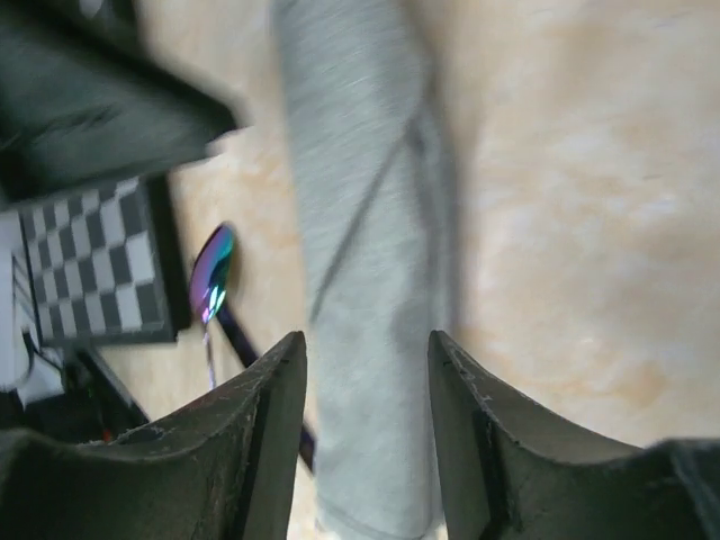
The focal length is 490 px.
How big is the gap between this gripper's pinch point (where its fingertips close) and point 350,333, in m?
0.126

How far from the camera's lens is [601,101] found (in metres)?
0.173

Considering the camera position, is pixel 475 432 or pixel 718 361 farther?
pixel 718 361

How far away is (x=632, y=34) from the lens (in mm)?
164

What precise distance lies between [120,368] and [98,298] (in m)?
0.092

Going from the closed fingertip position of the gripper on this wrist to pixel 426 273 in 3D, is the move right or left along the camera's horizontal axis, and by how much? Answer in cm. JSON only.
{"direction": "right", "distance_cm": 3.0}

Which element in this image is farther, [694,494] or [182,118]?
[182,118]

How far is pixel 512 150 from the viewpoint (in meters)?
0.198

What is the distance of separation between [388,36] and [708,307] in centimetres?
17.4

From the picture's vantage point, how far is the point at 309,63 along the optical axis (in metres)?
0.246

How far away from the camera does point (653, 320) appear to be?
0.559ft

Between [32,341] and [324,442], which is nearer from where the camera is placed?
[324,442]

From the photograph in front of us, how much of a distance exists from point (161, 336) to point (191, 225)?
90mm

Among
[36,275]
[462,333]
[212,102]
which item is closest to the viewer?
[212,102]

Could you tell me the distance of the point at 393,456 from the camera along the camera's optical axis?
264mm

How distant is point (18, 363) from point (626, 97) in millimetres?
873

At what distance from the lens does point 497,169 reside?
20.4 cm

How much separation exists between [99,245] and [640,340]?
1.395 feet

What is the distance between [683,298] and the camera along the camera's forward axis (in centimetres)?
16.3

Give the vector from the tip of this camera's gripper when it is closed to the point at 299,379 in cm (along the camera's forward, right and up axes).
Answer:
(-2.2, -1.8, -0.7)

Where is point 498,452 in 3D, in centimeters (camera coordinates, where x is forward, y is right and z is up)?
(6.6, 1.9, -2.5)

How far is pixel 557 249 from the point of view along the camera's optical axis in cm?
19.1

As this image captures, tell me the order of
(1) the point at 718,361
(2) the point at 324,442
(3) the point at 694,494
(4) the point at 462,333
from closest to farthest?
(3) the point at 694,494 < (1) the point at 718,361 < (4) the point at 462,333 < (2) the point at 324,442

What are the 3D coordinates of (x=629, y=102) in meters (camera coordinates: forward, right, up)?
(0.167, 0.095, 0.059)

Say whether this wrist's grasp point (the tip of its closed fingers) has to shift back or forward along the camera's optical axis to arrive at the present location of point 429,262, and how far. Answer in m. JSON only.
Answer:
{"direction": "forward", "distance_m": 0.084}

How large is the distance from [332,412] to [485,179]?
0.163 meters

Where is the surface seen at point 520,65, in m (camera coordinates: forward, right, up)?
(0.191, 0.064, 0.082)
